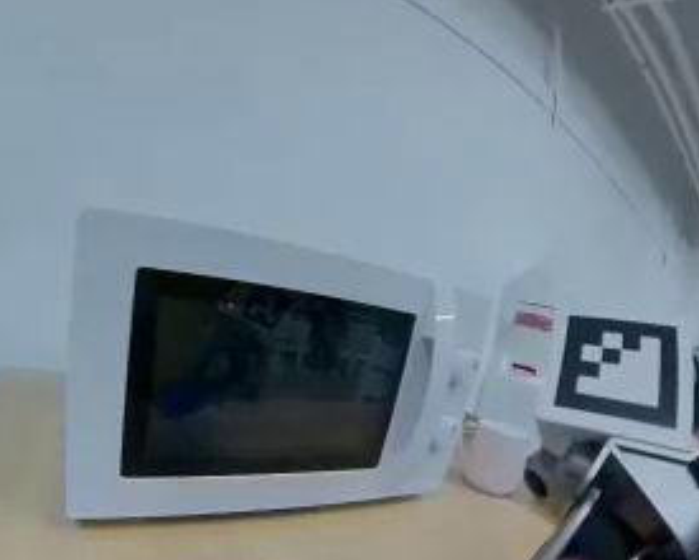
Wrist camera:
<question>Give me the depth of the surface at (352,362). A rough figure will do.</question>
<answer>Close to 36 centimetres.</answer>
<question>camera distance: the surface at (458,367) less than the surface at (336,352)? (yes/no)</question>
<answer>No</answer>
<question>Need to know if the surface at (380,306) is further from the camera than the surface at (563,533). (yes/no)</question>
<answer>Yes</answer>
